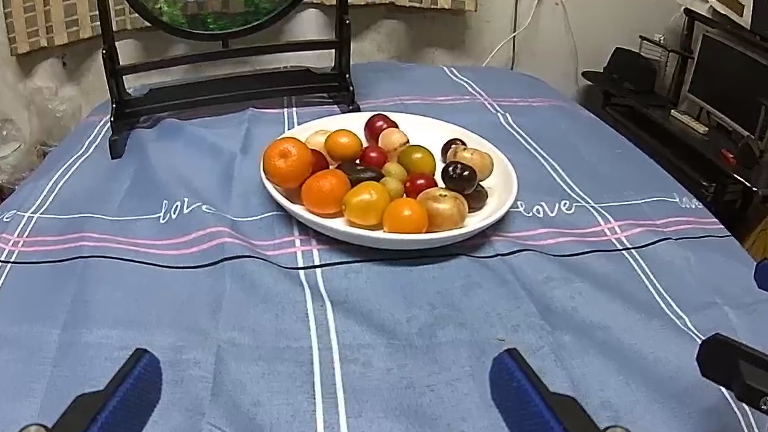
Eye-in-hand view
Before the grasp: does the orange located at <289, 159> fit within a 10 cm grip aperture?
Yes
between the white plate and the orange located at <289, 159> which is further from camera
The white plate
